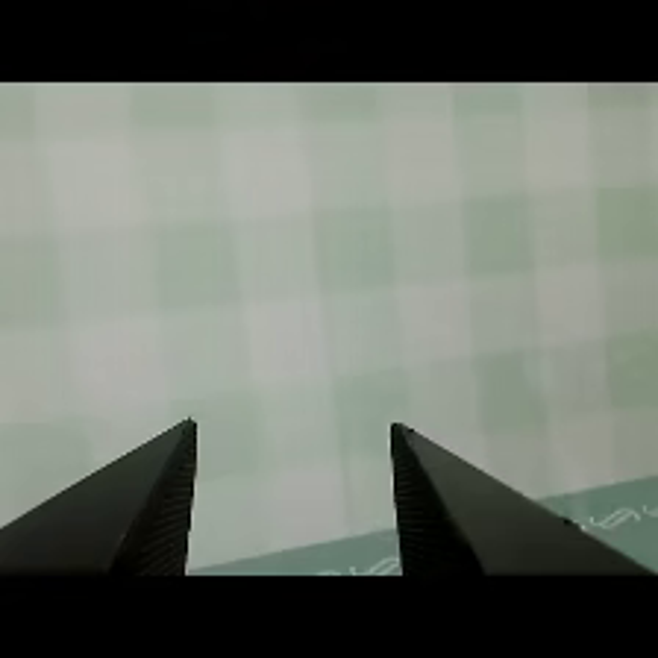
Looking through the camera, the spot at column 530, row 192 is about fourteen inches away.
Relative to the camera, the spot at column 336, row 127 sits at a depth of thirteen inches.
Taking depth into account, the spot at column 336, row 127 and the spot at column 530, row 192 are four inches apart.
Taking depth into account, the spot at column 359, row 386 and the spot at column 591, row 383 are five inches apart.
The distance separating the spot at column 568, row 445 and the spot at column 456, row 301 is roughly four inches.
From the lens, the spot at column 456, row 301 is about fourteen inches away.
